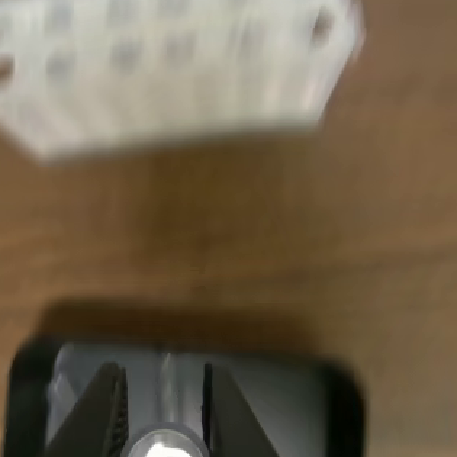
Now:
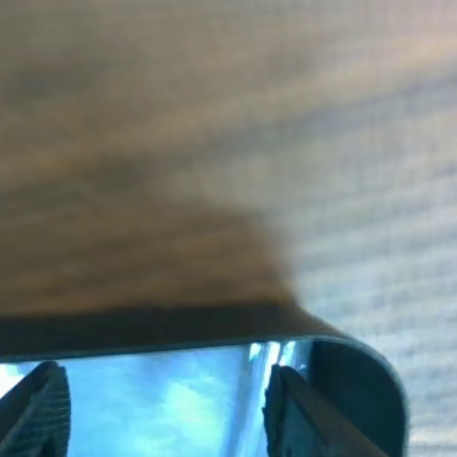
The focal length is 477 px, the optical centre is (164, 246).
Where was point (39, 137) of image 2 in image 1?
[203, 264]
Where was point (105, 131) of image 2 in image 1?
[234, 265]
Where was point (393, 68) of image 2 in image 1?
[373, 251]
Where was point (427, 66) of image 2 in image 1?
[389, 252]
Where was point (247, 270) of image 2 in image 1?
[297, 341]
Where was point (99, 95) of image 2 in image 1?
[233, 249]
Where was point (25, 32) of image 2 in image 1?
[203, 219]
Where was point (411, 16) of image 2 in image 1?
[380, 229]
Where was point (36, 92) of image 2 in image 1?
[205, 244]
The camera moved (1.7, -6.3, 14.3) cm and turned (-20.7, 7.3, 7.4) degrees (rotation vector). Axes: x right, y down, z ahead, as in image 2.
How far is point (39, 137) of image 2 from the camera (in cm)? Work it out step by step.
Same point in image 1: (203, 264)
Lens distortion: small
Without the rotation = (203, 264) rotated by (20.7, -7.3, -7.4) degrees = (133, 85)
Disparity in x = 133 - 39 = 94 px
Pixels from centre = 133 - 164 = -31 px
Depth = (focal length * move right - pixels from centre * move ahead) / disparity = (477 * 1.7 - (-31) * 14.3) / 94 = (810.9 - (-443.3)) / 94 = 1254.2 / 94 = 13.3 cm
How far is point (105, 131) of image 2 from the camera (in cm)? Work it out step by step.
Same point in image 1: (234, 265)
Lens distortion: small
Without the rotation = (234, 265) rotated by (20.7, -7.3, -7.4) degrees = (165, 82)
Disparity in x = 165 - 105 = 60 px
Pixels from centre = 165 - 164 = 1 px
Depth = (focal length * move right - pixels from centre * move ahead) / disparity = (477 * 1.7 - 1 * 14.3) / 60 = (810.9 - 14.3) / 60 = 796.6 / 60 = 13.3 cm
